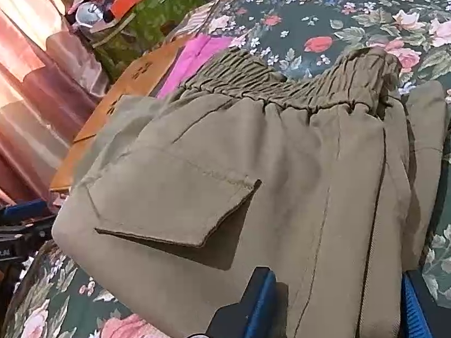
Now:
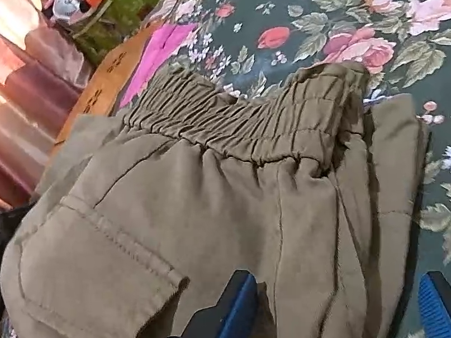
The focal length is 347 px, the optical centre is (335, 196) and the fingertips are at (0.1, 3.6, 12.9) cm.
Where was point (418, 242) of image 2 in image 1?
[448, 171]
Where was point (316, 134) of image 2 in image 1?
[366, 90]
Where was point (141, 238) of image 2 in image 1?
[216, 161]
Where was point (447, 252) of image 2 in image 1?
out of view
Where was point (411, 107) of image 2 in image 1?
[440, 89]
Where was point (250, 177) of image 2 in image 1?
[307, 120]
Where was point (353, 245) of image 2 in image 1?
[399, 157]
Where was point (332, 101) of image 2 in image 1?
[376, 72]
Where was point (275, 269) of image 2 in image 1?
[334, 168]
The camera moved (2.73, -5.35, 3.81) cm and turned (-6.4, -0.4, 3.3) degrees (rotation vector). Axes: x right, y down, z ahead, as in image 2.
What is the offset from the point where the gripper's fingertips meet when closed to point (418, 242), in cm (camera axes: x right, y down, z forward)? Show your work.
In image 1: (448, 171)
Lens distortion: small
Corrected for the turn = (448, 171) rotated by (6.4, 0.4, -3.3) degrees = (450, 125)
Parallax in y = 125 - 242 = -117 px
Pixels from centre = 125 - 196 = -71 px
Depth = (focal length × move down - pixels from centre × move ahead) / parallax = (347 × (-5.35) - (-71) × 3.81) / (-117) = (-1856.45 - (-270.51)) / (-117) = -1585.94 / (-117) = 13.6 cm
Right of the camera = (x - centre x) × depth / focal length = (418 - 335) × 13.6 / 347 = 3.3 cm
Down from the camera = (y - centre y) × depth / focal length = (242 - 196) × 13.6 / 347 = 1.8 cm
From the fingertips = (right, down, depth) - fingertips = (3.3, 1.8, 13.6) - (0.1, 3.6, 12.9) = (3.2, -1.8, 0.7) cm
Between the fingers? maybe
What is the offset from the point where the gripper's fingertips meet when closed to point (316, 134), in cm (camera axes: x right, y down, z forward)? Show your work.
In image 1: (366, 90)
Lens distortion: small
Corrected for the turn = (366, 90) rotated by (6.4, 0.4, -3.3) degrees = (362, 44)
Parallax in y = 44 - 134 = -90 px
Pixels from centre = 44 - 196 = -152 px
Depth = (focal length × move down - pixels from centre × move ahead) / parallax = (347 × (-5.35) - (-152) × 3.81) / (-90) = (-1856.45 - (-579.12)) / (-90) = -1277.33 / (-90) = 14.2 cm
Right of the camera = (x - centre x) × depth / focal length = (316 - 335) × 14.2 / 347 = -0.8 cm
Down from the camera = (y - centre y) × depth / focal length = (134 - 196) × 14.2 / 347 = -2.5 cm
From the fingertips = (right, down, depth) - fingertips = (-0.8, -2.5, 14.2) - (0.1, 3.6, 12.9) = (-0.9, -6.1, 1.3) cm
Between the fingers? no
